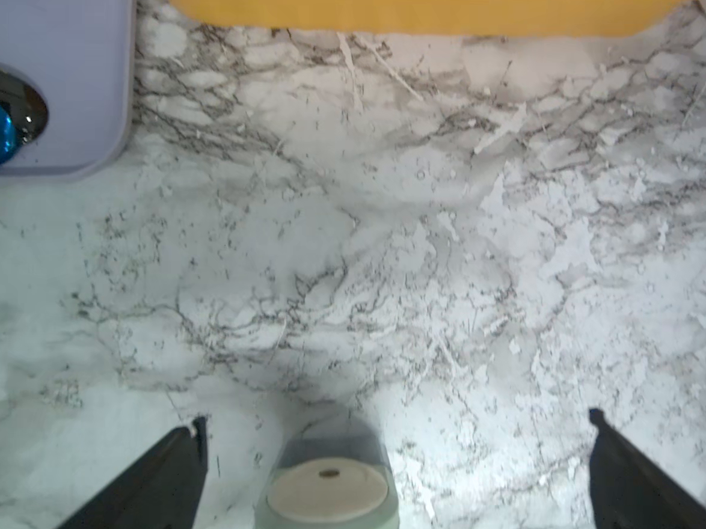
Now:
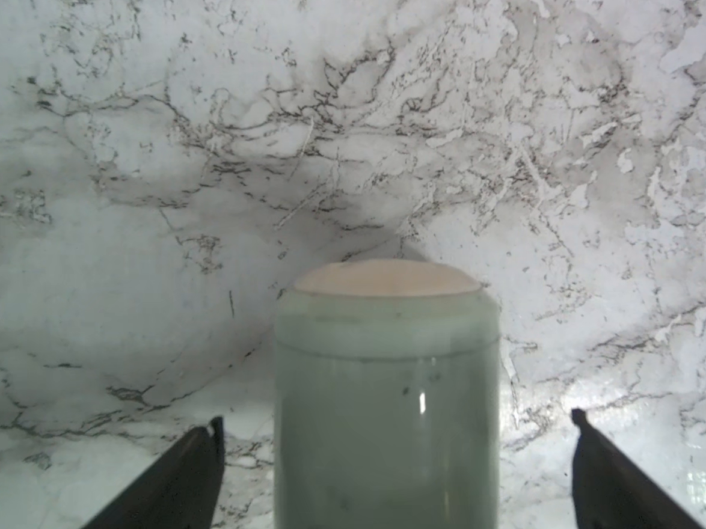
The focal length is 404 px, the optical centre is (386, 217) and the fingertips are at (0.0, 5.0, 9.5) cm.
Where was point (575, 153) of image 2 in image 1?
[478, 341]
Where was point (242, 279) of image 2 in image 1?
[227, 447]
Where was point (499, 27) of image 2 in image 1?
[423, 249]
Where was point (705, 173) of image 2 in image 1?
[572, 353]
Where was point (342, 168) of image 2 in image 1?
[306, 356]
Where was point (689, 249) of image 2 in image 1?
[562, 412]
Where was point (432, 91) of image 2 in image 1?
[374, 297]
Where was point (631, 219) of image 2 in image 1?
[519, 389]
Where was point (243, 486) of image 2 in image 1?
out of view
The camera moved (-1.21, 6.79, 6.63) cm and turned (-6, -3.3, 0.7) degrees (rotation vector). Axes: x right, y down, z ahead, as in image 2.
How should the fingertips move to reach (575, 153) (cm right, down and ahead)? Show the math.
Match in image 1: (478, 341)
Lens distortion: small, but non-square pixels can throw off triangulation
Depth ≈ 17.2 cm
Right of the camera = (x - centre x) * depth / focal length = (575 - 386) * 17.2 / 404 = 8.0 cm
Down from the camera = (y - centre y) * depth / focal length = (153 - 217) * 17.2 / 404 = -2.7 cm
From the fingertips = (right, down, depth) - fingertips = (8.0, -2.7, 17.2) - (0.0, 5.0, 9.5) = (8.0, -7.7, 7.7) cm
Between the fingers? no
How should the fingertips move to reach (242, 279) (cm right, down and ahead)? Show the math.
Match in image 1: (227, 447)
Lens distortion: small, but non-square pixels can throw off triangulation
Depth ≈ 16.2 cm
Right of the camera ≈ -5.8 cm
Down from the camera ≈ 2.3 cm
From the fingertips = (right, down, depth) - fingertips = (-5.8, 2.3, 16.2) - (0.0, 5.0, 9.5) = (-5.8, -2.7, 6.7) cm
Between the fingers? no
